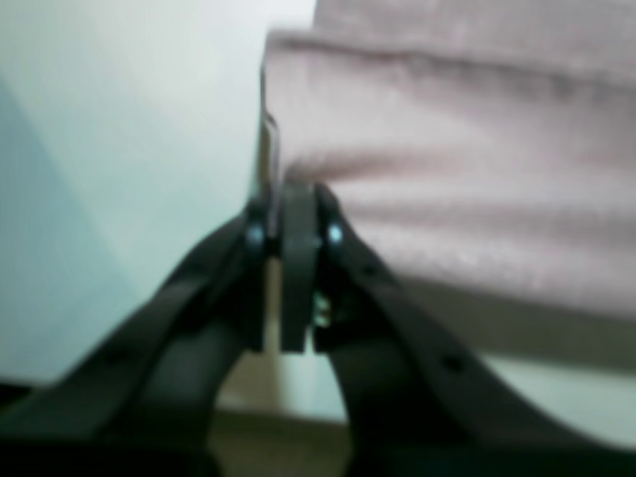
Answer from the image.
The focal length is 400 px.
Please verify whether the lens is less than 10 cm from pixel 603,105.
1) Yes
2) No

2

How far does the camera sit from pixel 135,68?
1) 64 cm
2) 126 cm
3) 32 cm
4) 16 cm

4

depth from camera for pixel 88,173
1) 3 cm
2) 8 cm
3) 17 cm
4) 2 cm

3

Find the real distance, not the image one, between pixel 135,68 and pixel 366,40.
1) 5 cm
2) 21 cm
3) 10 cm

3

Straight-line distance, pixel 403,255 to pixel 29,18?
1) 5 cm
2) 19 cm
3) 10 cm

2

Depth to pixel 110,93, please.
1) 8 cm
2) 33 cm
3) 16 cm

3

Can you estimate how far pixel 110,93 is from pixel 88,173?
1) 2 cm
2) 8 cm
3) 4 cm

3

